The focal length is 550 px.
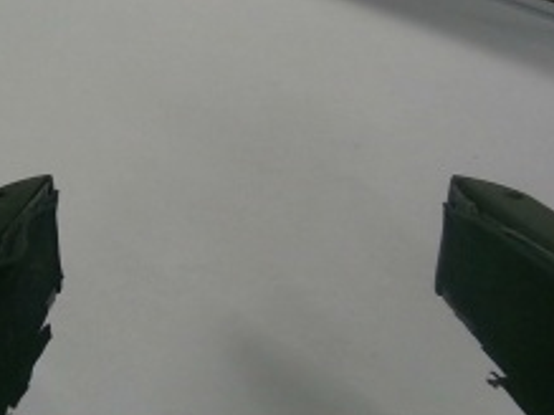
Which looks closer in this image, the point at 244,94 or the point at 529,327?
the point at 529,327

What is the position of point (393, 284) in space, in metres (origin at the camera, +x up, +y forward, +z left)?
(-0.022, 0.166, -0.033)

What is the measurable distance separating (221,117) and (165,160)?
2.7 centimetres

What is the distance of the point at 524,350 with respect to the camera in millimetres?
80

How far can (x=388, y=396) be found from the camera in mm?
148

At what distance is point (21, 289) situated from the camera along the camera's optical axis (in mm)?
80

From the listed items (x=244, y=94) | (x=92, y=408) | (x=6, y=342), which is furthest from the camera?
(x=244, y=94)

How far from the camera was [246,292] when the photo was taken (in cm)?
16.0

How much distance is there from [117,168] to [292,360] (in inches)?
3.33

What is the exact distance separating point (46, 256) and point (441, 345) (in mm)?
110

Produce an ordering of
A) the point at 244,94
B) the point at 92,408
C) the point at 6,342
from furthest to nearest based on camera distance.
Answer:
the point at 244,94 → the point at 92,408 → the point at 6,342

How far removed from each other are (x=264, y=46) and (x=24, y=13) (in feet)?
0.349

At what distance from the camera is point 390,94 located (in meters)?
0.209

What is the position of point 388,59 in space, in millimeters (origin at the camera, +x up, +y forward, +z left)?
(58, 220, -43)

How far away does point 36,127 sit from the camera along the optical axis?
0.617ft

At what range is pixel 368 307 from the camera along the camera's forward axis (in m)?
0.161

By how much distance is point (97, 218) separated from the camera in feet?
0.556

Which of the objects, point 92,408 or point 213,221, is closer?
point 92,408

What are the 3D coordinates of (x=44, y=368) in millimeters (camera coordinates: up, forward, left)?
(-43, 143, 62)

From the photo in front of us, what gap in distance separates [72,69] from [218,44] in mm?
59

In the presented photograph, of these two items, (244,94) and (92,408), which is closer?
(92,408)

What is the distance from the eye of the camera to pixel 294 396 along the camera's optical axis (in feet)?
0.477

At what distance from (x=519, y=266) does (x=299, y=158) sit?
0.116 m
